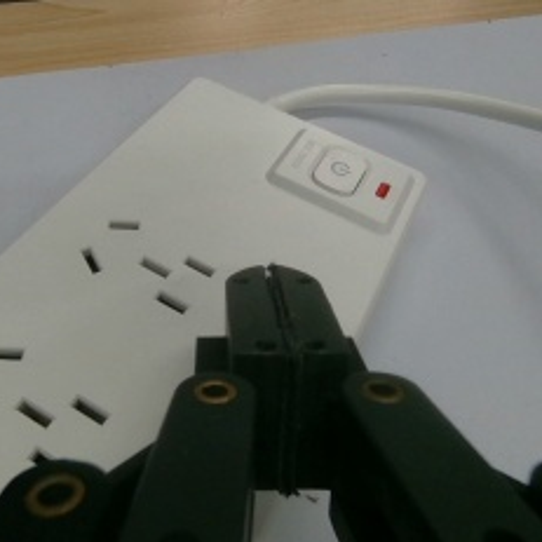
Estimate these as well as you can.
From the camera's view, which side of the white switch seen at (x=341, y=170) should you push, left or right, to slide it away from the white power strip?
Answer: Left.
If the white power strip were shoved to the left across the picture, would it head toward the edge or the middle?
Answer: The edge.
